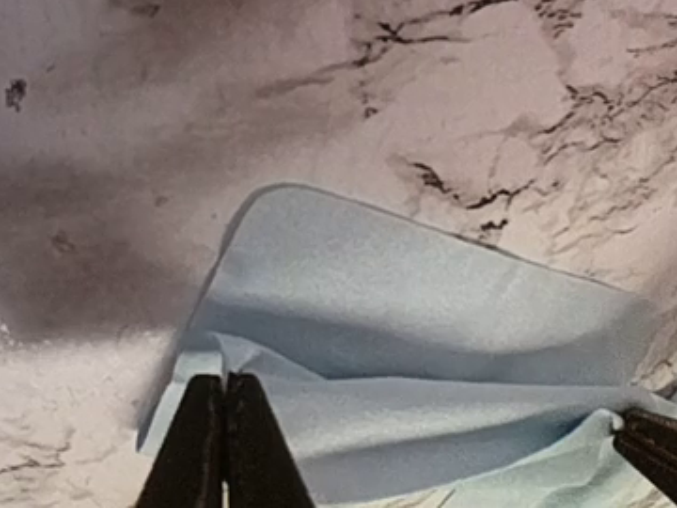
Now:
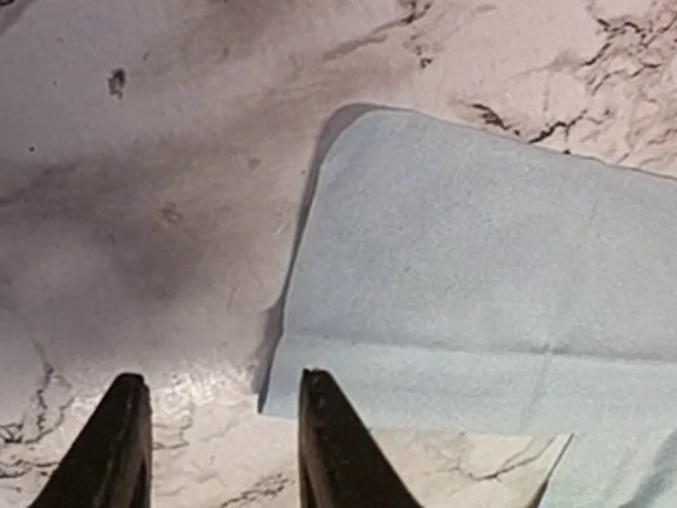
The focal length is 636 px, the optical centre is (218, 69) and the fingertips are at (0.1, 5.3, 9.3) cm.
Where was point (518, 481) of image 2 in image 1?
out of view
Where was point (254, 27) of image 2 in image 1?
[181, 50]
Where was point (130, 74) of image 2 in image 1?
[31, 86]
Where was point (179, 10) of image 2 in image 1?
[96, 19]
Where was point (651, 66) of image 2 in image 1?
[611, 141]
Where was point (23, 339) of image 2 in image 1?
out of view
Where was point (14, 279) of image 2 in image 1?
out of view
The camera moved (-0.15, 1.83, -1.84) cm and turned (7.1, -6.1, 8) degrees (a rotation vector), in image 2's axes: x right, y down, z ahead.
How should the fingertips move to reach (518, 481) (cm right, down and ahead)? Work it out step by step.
In image 1: out of view, so can't triangulate
Depth by eye ≈ 13.3 cm
Right of the camera ≈ 8.1 cm
Down from the camera ≈ 11.0 cm
Offset = (right, down, depth) - fingertips = (8.1, 11.0, 13.3) - (0.1, 5.3, 9.3) = (8.0, 5.7, 4.0) cm
Between the fingers? no
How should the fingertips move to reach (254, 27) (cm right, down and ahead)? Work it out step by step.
In image 1: (181, 50)
Lens distortion: small
Without the rotation = (181, 50) rotated by (-7.1, 6.1, -8) degrees = (252, 129)
Shift in y = 129 - 27 = 102 px
Pixels from centre = 129 - 69 = 60 px
Depth = (focal length * move down - pixels from centre * move ahead) / shift = (636 * 1.83 - 60 * (-1.84)) / 102 = (1163.88 - (-110.4)) / 102 = 1274.28 / 102 = 12.5 cm
Right of the camera = (x - centre x) * depth / focal length = (254 - 218) * 12.5 / 636 = 0.7 cm
Down from the camera = (y - centre y) * depth / focal length = (27 - 69) * 12.5 / 636 = -0.8 cm
Offset = (right, down, depth) - fingertips = (0.7, -0.8, 12.5) - (0.1, 5.3, 9.3) = (0.6, -6.1, 3.2) cm
Between the fingers? no
